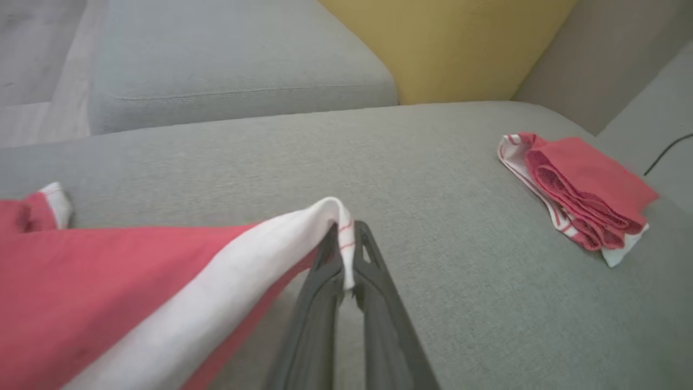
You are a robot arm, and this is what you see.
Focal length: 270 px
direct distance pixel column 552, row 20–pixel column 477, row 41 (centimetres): 19.4
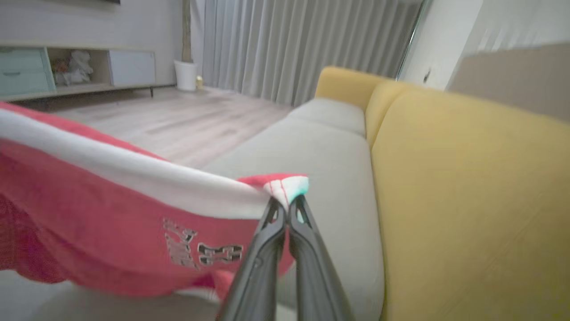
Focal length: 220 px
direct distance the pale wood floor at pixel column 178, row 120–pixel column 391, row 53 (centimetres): 280.8
